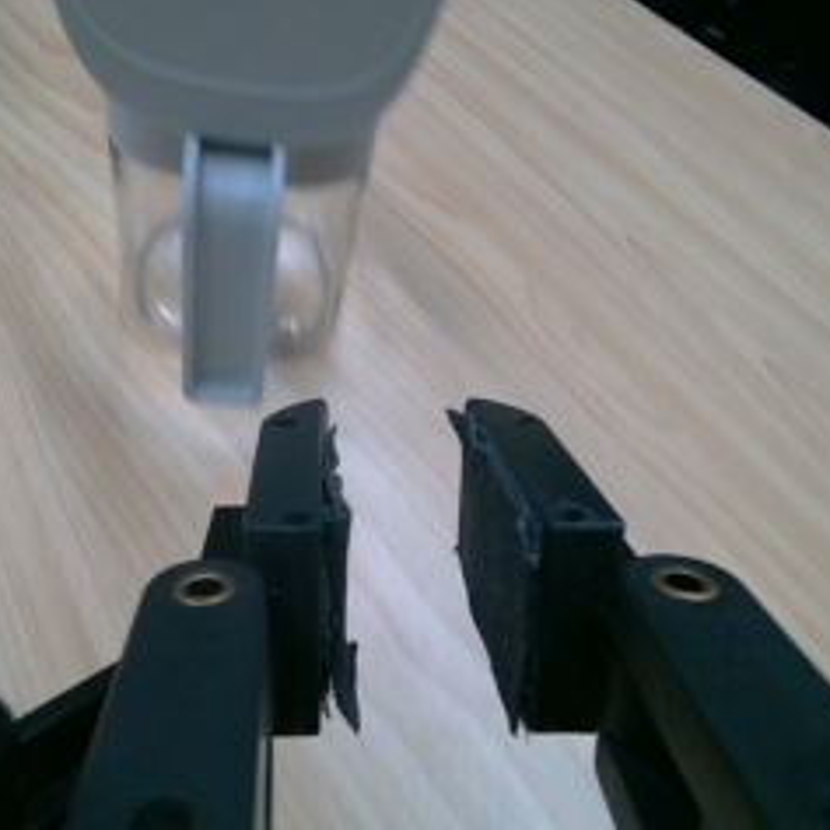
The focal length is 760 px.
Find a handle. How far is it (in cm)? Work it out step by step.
Position in the image: (232, 173)
Edge pixels: (188, 268), (275, 272)
Span in pixels = √((275 - 188)² + (272 - 268)²) = 87 px
Real span ≈ 2.0 cm
Depth = focal length · real span / span in pixels = 760 · 2.0 / 87 = 17.5 cm
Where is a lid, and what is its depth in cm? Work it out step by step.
Position in the image: (246, 64)
Edge pixels: (89, 66), (411, 66)
Span in pixels = 411 - 89 = 322 px
Real span ≈ 6.5 cm
Depth = focal length · real span / span in pixels = 760 · 6.5 / 322 = 15.3 cm
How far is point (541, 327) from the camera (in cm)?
28.2
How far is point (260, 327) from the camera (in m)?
0.181
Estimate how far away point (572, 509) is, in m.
0.076
